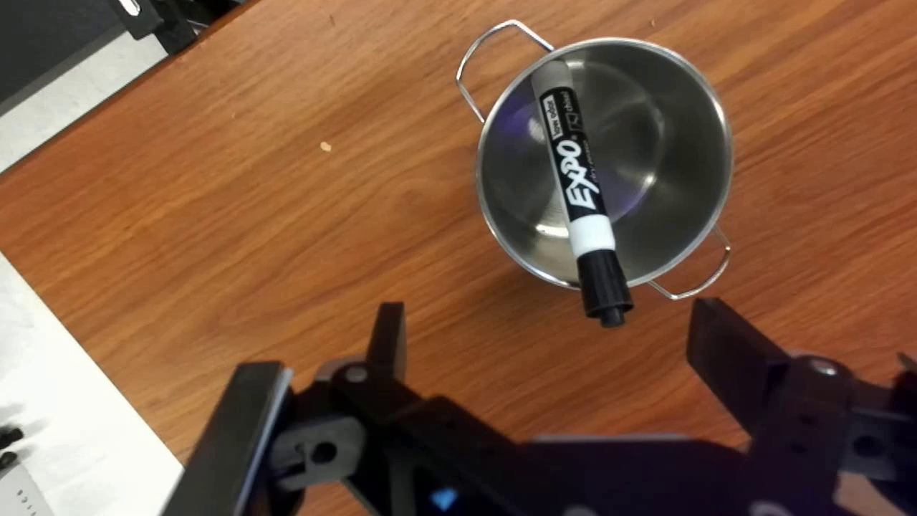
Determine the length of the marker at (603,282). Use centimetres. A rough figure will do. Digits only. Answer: 10
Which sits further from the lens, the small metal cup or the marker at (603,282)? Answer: small metal cup
